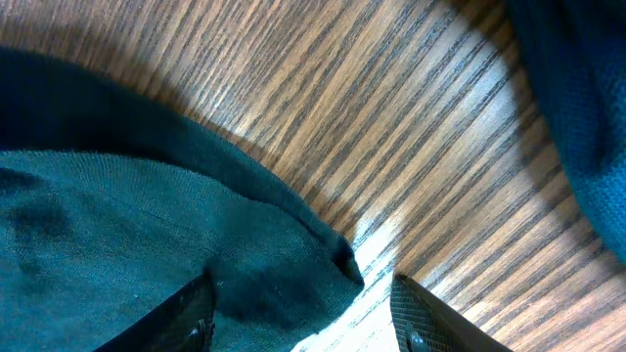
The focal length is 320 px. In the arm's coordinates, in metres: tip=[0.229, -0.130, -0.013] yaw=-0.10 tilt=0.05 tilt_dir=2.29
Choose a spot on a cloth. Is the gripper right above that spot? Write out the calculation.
Cloth: at (140, 204)
Spot straight below the gripper: (309, 291)
Error right in the image ≈ -0.042 m
Error up in the image ≈ 0.031 m
Image right, in the arm's axes = (cos(yaw), sin(yaw)) = (cos(-0.10), sin(-0.10)) = (0.995, -0.100)
Image up, in the arm's axes = (-sin(yaw), cos(yaw)) = (0.100, 0.995)
Move = error right × image right + error up × image up = -0.042 × (0.995, -0.100) + 0.031 × (0.100, 0.995) = (-0.039, 0.035) m
New position = tip + move = (0.229, -0.130) + (-0.039, 0.035) = (0.190, -0.095) m
Length of the move = √((-0.039)² + 0.035²) = 0.052 m
Lined up (within 0.02 m)? 0.052 ≥ 0.02, so no
